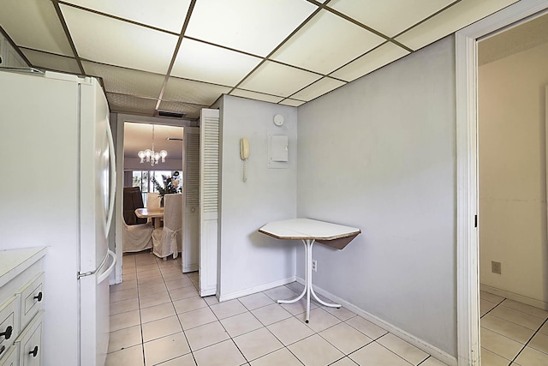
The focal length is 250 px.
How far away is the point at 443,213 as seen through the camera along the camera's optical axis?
1.71 meters

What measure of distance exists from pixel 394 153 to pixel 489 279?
200cm

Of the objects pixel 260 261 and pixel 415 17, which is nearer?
pixel 415 17

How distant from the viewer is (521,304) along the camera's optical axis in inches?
96.0

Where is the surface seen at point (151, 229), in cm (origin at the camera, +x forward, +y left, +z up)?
(459, 225, -85)

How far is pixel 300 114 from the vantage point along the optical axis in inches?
122

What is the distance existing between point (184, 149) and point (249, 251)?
5.92 feet

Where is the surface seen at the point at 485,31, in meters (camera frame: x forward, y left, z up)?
(1.48, -1.25, 0.90)

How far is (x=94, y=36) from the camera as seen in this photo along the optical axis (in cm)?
154

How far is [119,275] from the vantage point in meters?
3.14

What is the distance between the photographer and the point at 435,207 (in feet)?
5.74

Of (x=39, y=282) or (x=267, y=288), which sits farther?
(x=267, y=288)

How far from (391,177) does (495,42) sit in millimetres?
1379

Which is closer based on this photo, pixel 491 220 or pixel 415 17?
pixel 415 17

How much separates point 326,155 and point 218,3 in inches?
69.4

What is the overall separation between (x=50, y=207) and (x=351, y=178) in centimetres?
217

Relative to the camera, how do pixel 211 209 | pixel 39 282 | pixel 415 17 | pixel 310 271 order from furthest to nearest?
pixel 211 209
pixel 310 271
pixel 415 17
pixel 39 282

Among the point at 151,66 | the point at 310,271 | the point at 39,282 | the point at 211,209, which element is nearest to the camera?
the point at 39,282

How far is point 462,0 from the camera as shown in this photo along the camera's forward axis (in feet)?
4.25

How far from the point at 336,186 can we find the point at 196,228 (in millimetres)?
2170

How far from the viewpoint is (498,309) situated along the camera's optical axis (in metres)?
2.37

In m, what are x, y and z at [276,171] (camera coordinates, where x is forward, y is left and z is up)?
(3.01, -0.04, 0.14)

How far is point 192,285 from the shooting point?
121 inches
